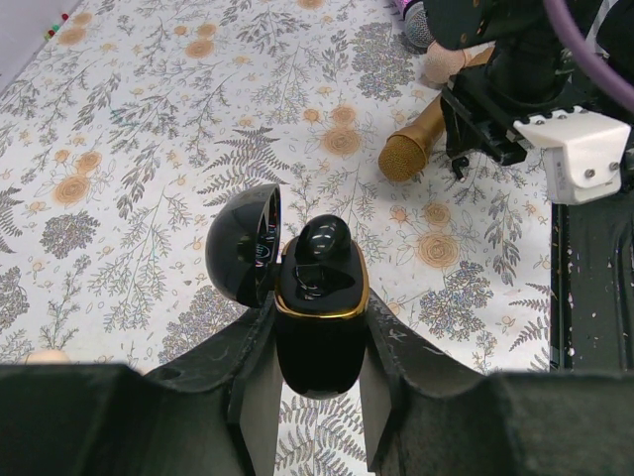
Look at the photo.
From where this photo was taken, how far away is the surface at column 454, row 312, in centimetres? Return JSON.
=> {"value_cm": 38.8}
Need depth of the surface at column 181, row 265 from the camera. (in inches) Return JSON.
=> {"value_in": 17.0}
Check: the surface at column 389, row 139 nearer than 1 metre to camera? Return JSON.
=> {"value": true}
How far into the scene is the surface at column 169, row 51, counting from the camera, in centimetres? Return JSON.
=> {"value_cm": 60.1}
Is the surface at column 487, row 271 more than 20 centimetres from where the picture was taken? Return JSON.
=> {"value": true}
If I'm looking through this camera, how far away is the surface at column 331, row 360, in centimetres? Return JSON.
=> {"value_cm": 9.7}
